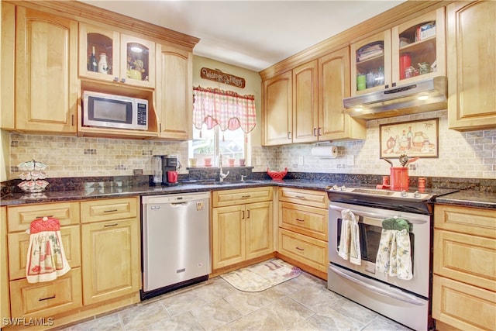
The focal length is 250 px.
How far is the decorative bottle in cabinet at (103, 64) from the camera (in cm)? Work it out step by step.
Opposite edges: (103, 52), (103, 73)
Real size ≈ 19.3 cm
Apparent size = 73 - 52 = 21 px
Distance = focal length · real size / apparent size = 250 · 19.3 / 21 = 229.8 cm
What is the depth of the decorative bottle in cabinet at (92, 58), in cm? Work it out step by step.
Opposite edges: (92, 45), (92, 71)
Real size ≈ 23.5 cm
Apparent size = 71 - 45 = 26 px
Distance = focal length · real size / apparent size = 250 · 23.5 / 26 = 226.0 cm
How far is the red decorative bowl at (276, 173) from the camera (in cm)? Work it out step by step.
Opposite edges: (266, 172), (288, 171)
Real size ≈ 31.9 cm
Apparent size = √((288 - 266)² + (172 - 171)²) = 22 px
Distance = focal length · real size / apparent size = 250 · 31.9 / 22 = 362.5 cm
